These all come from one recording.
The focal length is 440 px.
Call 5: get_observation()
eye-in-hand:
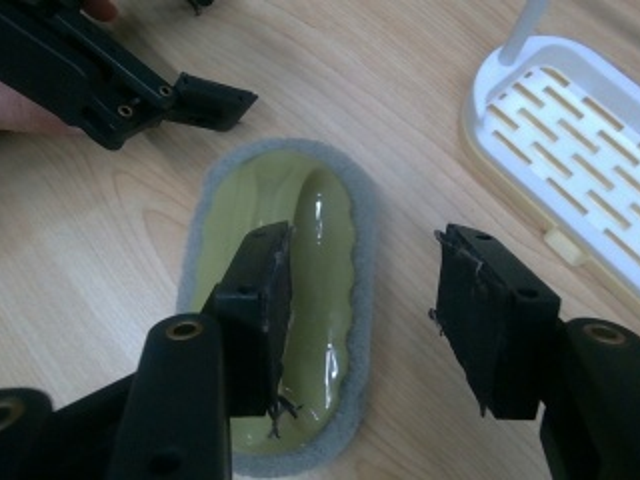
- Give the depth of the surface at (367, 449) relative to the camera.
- About 175mm from the camera.
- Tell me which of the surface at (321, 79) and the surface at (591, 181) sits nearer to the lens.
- The surface at (591, 181) is nearer the lens.
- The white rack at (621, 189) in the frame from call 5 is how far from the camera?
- Estimated at 188mm.
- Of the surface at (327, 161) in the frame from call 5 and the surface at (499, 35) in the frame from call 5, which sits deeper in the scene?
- Farther: the surface at (499, 35) in the frame from call 5
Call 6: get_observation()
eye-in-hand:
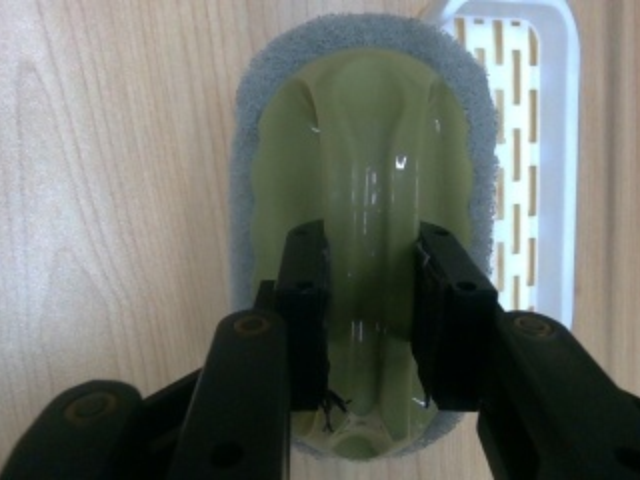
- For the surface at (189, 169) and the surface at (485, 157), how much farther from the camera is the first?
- The surface at (189, 169) sits 38mm further back.
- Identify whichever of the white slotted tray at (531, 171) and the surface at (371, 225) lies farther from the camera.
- It would be the white slotted tray at (531, 171).
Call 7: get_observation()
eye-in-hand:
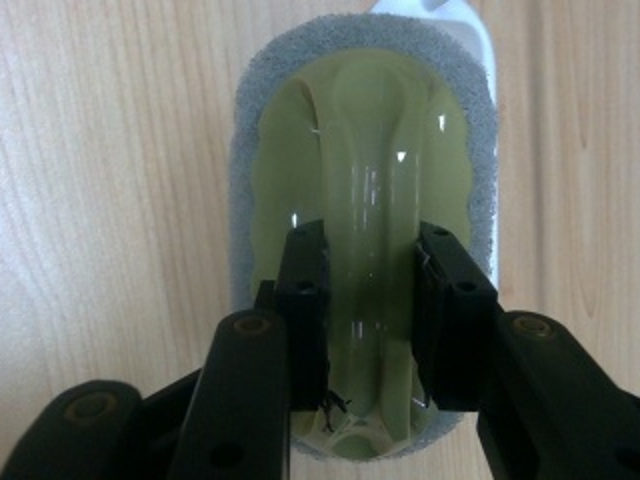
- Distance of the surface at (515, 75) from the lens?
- It's roughly 219mm from the lens.
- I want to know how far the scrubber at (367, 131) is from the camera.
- Maybe 90mm.
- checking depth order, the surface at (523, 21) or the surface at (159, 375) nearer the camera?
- The surface at (159, 375) is closest.
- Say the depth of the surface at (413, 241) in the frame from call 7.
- It's 91mm away.
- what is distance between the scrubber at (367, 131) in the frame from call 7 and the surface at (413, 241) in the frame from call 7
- My estimate is 25mm.
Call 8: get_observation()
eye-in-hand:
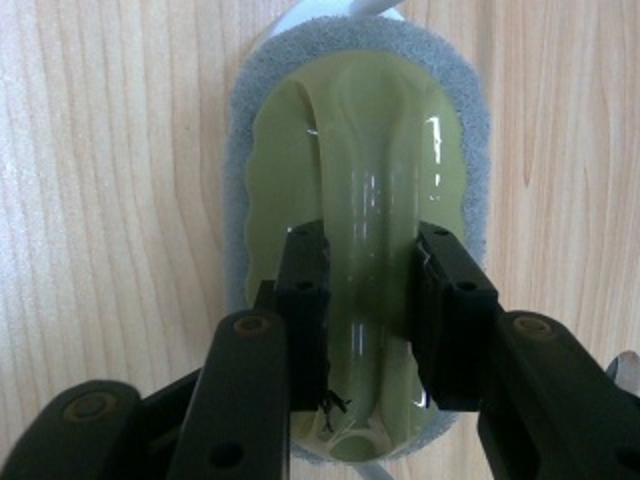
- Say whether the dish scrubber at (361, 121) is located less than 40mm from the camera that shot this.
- No
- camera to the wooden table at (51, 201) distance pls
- That's 136mm.
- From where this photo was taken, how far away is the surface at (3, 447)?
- About 142mm.
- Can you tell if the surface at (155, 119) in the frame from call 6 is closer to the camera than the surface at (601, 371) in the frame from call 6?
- No
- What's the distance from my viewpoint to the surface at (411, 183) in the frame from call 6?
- It's roughly 90mm from the lens.
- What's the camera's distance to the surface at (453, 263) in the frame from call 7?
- 83mm, roughly.
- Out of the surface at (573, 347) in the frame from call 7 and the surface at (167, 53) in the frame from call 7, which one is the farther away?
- I think the surface at (167, 53) in the frame from call 7.
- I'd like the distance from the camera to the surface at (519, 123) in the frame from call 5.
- Roughly 199mm from the viewpoint.
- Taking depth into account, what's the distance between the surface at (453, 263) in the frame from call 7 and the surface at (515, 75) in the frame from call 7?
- Approximately 178mm.
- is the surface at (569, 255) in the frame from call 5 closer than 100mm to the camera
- No
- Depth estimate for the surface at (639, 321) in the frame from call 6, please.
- About 237mm.
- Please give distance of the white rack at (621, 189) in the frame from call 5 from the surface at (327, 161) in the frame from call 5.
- I get 129mm.
